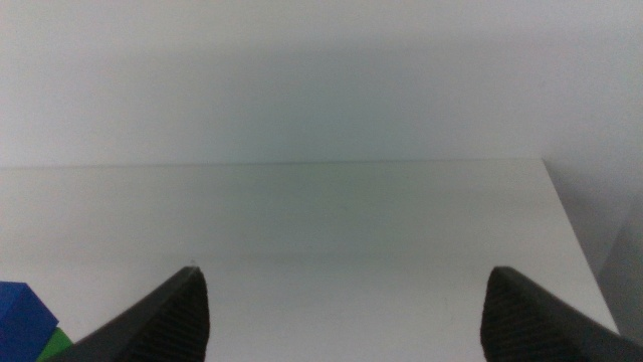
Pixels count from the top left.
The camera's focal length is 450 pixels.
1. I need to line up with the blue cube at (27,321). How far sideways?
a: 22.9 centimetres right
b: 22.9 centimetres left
b
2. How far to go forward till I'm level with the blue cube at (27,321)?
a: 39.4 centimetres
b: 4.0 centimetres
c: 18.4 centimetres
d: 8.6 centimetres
c
